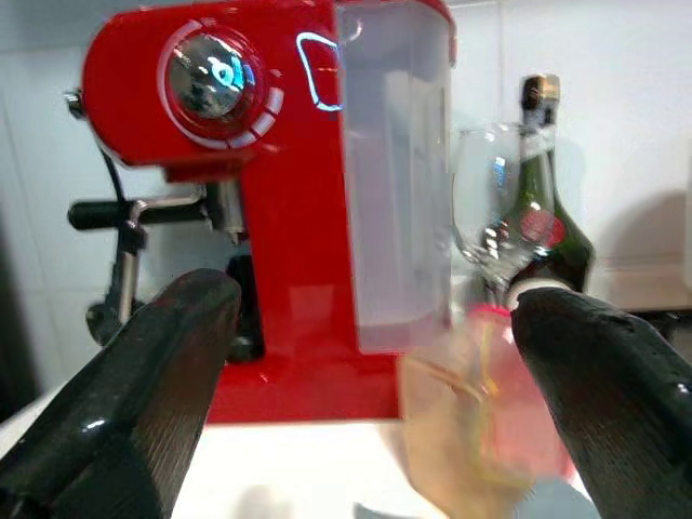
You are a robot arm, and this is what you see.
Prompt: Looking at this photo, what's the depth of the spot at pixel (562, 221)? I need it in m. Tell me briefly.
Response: Somewhere near 0.402 meters.

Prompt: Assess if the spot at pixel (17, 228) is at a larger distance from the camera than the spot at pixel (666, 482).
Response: Yes.

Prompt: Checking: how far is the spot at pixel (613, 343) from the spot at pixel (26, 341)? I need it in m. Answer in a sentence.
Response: It comes to 0.644 meters.

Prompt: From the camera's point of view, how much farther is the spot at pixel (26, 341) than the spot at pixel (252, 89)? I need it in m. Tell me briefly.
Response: Something like 0.269 meters.

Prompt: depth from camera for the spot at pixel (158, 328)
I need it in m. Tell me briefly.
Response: Roughly 0.068 meters.

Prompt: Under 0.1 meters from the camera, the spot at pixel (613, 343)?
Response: Yes.

